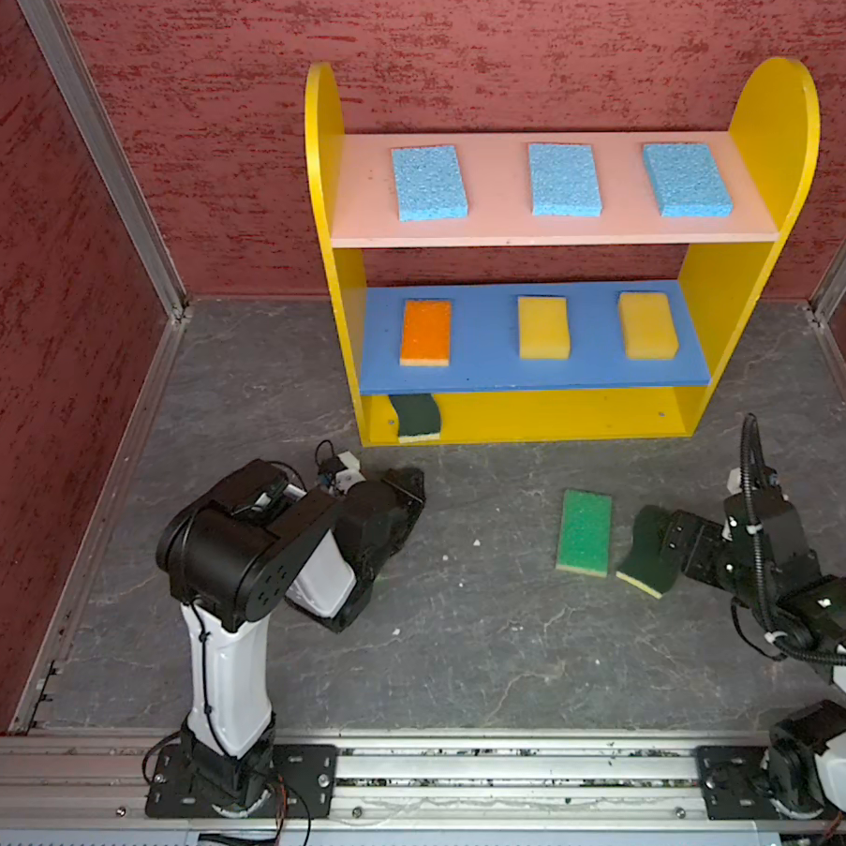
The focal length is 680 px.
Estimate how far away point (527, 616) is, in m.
0.881
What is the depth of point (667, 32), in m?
0.886
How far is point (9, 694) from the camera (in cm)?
84.3
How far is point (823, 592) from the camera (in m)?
0.607
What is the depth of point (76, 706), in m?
0.816
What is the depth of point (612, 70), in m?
0.924
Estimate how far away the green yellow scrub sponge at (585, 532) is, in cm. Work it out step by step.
Endpoints: (581, 573), (589, 492)
Physical size ≈ 11.6 cm
Size in pixels = √((589 − 581)² + (573 − 492)²) = 81 px
Depth = focal length × physical size ÷ size in pixels = 680 × 11.6 ÷ 81 = 97.4 cm
